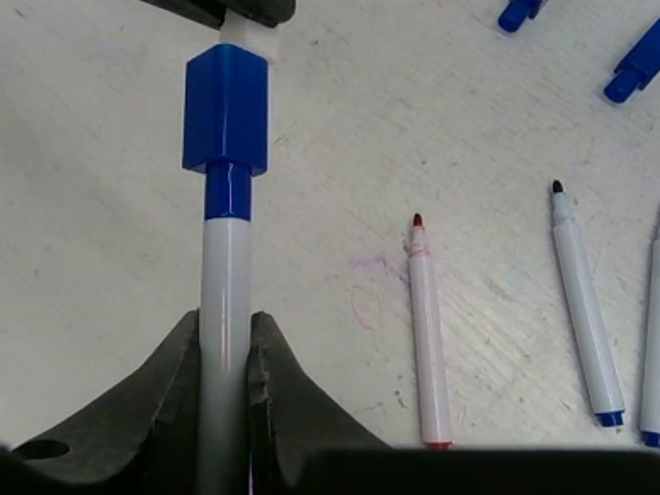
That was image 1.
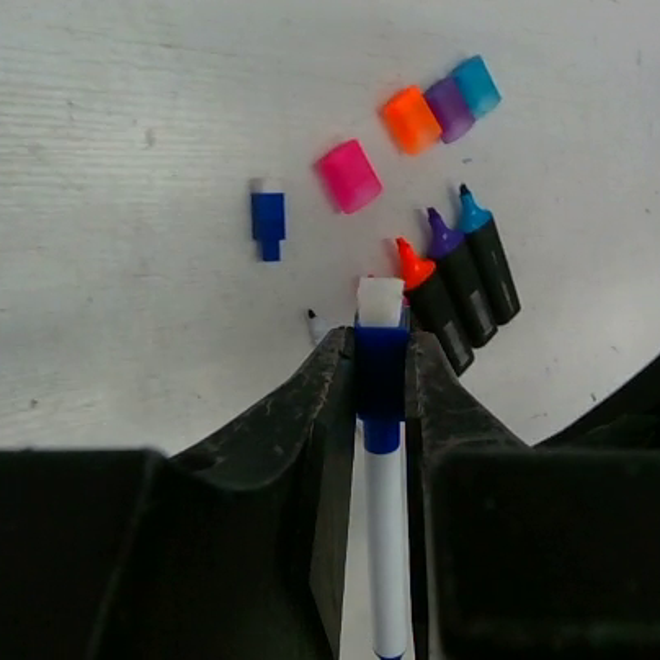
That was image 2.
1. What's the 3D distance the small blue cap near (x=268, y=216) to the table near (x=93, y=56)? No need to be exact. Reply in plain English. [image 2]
Between the small blue cap near (x=268, y=216) and the table near (x=93, y=56), the distance is 4 inches.
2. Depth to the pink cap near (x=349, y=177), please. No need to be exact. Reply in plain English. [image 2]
The depth of the pink cap near (x=349, y=177) is 13 inches.
